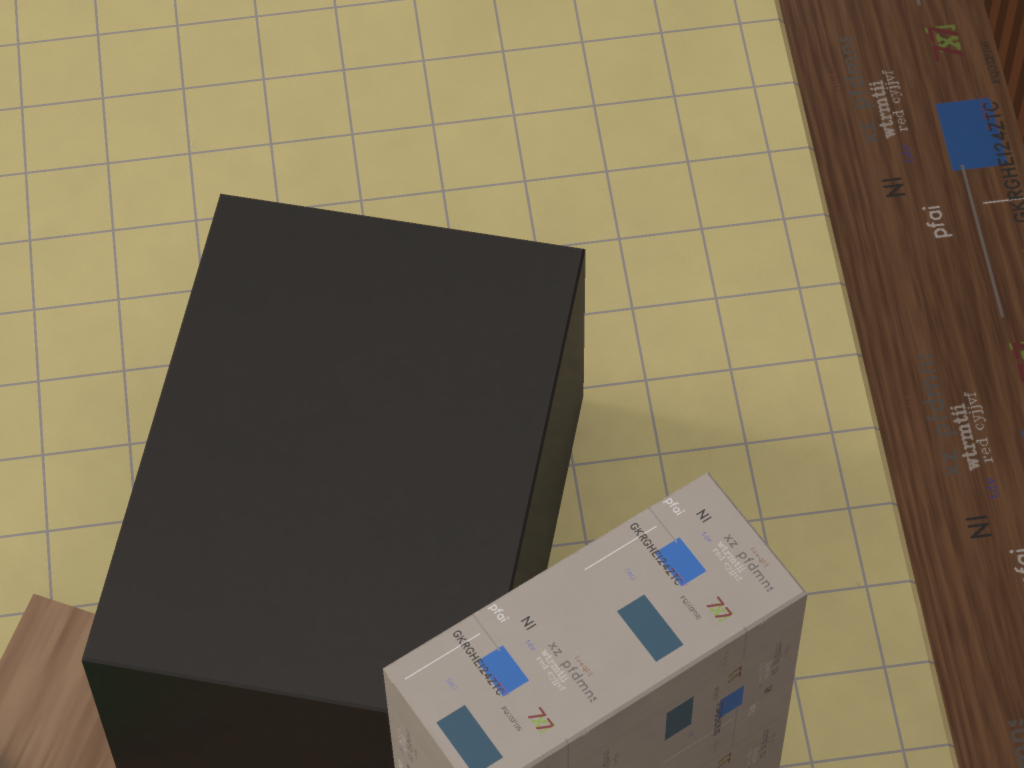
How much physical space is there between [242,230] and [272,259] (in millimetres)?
14

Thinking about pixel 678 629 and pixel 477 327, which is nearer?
pixel 678 629

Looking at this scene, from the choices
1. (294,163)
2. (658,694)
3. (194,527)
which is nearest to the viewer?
(658,694)

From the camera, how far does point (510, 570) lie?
2.631 feet

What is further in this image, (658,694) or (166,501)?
(166,501)

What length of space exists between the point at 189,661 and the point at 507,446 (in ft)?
0.360

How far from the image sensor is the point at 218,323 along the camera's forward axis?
0.845 metres

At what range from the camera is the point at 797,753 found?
868 millimetres

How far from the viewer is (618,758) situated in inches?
27.30

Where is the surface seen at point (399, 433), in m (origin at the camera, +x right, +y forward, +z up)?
(-0.032, 0.825, -0.014)

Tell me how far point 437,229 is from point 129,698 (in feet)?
0.550

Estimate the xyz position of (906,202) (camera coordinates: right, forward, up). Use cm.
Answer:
(26.8, 196.1, 12.3)

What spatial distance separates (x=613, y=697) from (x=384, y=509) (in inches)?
6.21

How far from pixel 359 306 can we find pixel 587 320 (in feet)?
0.402

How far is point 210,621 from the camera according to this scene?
31.30 inches

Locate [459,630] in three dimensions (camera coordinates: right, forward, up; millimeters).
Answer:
(-12, 681, -58)

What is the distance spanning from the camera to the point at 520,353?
2.751 ft

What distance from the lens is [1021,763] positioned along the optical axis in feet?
5.730

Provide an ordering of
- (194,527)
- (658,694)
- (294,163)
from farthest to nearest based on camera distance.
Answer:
(294,163), (194,527), (658,694)

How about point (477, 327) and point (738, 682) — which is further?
point (477, 327)

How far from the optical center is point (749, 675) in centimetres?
70.4

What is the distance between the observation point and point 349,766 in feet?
2.682

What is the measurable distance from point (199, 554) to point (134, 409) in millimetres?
138
